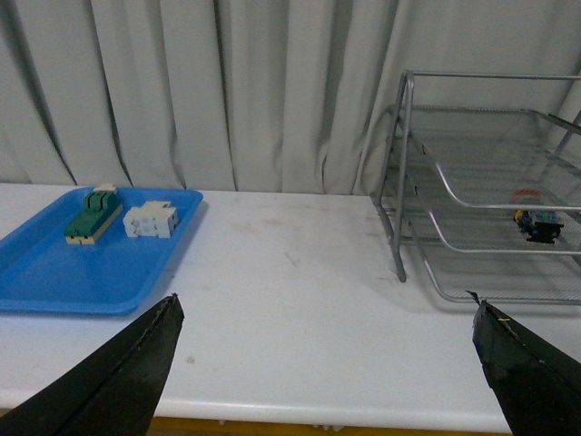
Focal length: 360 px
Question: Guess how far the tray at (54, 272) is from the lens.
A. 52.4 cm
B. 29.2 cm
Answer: A.

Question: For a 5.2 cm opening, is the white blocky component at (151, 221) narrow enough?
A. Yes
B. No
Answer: B.

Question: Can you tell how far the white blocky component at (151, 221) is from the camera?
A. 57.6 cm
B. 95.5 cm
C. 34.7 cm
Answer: A.

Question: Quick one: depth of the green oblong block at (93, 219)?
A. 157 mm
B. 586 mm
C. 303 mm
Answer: B.

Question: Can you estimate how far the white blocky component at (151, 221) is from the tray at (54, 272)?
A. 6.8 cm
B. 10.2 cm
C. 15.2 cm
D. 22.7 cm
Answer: C.

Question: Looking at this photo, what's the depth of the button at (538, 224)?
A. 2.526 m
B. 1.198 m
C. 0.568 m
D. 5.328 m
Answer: C.

